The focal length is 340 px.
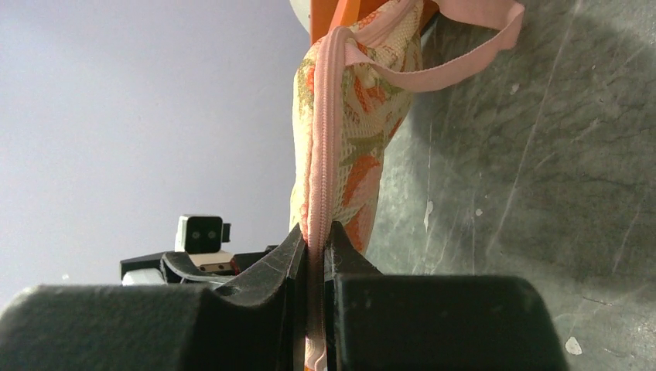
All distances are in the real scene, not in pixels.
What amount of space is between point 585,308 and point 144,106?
2.825ft

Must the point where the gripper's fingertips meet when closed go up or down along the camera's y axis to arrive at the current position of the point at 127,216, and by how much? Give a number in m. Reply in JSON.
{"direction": "down", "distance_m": 0.057}

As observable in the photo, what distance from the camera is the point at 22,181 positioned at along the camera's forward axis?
728 mm

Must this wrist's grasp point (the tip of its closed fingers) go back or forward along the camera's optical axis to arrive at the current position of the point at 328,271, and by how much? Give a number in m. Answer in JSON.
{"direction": "back", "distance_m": 0.061}

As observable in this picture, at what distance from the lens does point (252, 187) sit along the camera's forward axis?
2.703 ft

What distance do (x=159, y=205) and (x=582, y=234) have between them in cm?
81.5

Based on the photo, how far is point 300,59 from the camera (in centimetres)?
83.5

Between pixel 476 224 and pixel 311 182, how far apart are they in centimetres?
19.4

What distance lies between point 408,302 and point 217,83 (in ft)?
2.808

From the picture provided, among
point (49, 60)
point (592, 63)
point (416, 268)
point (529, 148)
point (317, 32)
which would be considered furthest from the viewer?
point (49, 60)

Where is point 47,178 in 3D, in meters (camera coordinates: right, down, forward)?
(-0.637, -0.011, 0.738)

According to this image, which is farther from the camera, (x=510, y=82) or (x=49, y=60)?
(x=49, y=60)

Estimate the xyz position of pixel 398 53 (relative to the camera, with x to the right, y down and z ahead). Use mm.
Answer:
(33, -67, 171)

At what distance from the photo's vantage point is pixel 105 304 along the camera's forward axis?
1.27 inches

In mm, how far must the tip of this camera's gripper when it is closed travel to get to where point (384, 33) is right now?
105

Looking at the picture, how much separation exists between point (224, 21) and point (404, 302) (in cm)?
90.5

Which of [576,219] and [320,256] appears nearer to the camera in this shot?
[320,256]

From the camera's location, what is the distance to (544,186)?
201mm

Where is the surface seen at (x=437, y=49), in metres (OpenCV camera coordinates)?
(0.102, -0.134, 0.331)

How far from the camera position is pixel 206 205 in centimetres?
80.5

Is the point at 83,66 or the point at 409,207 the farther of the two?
the point at 83,66

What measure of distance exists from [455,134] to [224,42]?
689 millimetres

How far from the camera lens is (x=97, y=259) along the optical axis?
2.507ft

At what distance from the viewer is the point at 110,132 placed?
75.8 centimetres

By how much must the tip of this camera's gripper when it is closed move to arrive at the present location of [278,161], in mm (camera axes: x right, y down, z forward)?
(-133, -75, 684)

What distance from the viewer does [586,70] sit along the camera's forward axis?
0.576ft

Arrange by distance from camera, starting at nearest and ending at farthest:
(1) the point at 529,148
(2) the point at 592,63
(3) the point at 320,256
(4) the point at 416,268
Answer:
(3) the point at 320,256
(2) the point at 592,63
(1) the point at 529,148
(4) the point at 416,268
